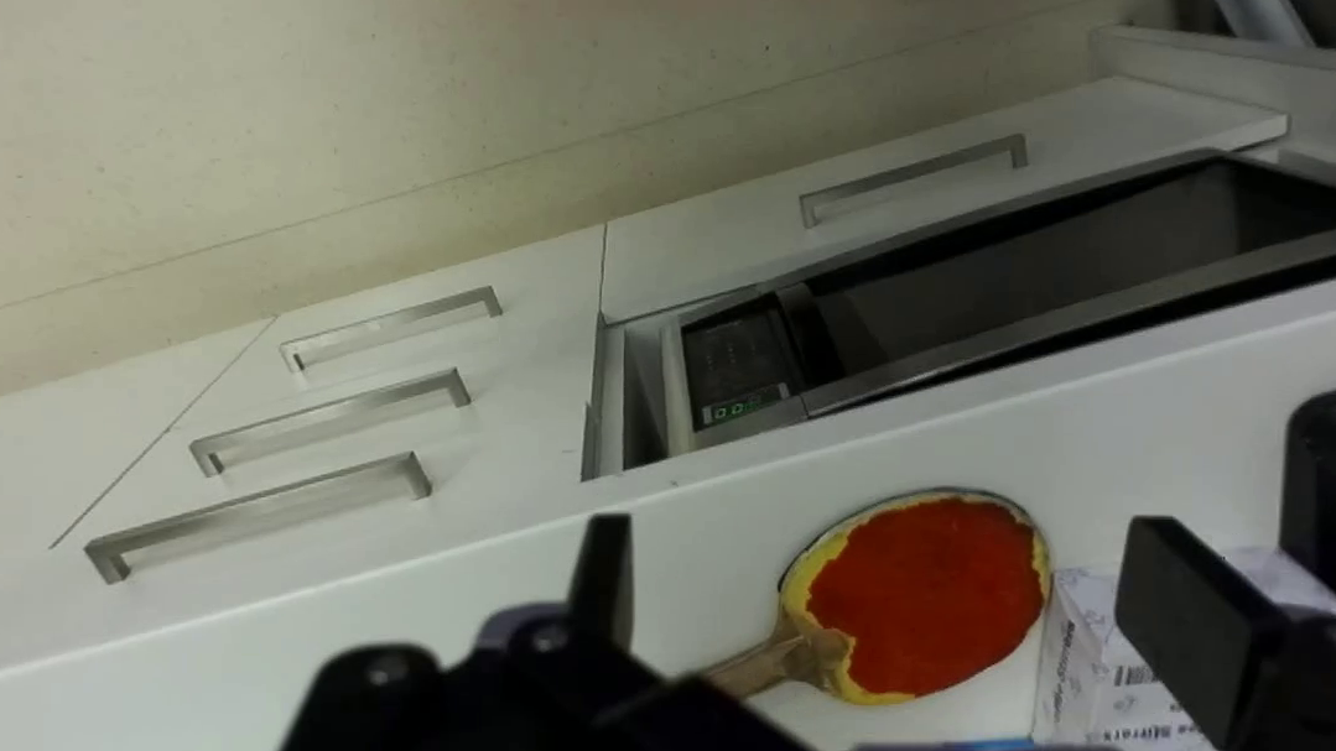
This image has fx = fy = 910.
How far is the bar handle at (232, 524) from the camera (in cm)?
63.3
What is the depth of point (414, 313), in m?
0.969
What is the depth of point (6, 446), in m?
1.006
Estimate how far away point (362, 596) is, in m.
0.522
